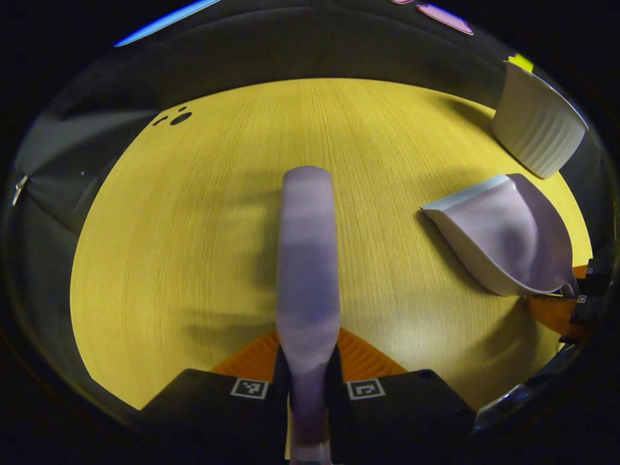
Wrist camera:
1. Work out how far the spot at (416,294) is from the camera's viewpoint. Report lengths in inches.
Around 5.5 inches
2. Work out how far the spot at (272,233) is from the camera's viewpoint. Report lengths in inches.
Around 6.5 inches
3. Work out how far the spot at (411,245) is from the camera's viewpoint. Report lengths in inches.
Around 6.2 inches
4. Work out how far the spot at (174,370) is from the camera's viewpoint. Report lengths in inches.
Around 4.3 inches
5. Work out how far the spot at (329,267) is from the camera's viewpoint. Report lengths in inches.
Around 4.5 inches
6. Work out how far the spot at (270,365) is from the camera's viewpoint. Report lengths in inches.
Around 3.3 inches
